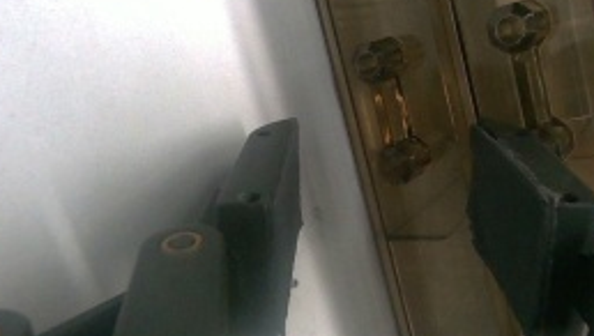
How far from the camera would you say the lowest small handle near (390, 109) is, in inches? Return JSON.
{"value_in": 4.8}
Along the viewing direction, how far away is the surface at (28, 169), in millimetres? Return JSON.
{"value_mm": 79}
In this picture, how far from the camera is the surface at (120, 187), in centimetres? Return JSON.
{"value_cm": 8.9}
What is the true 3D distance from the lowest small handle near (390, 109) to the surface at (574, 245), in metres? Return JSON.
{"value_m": 0.064}
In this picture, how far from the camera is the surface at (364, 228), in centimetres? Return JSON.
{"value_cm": 13.8}
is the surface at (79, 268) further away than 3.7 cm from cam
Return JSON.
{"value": true}
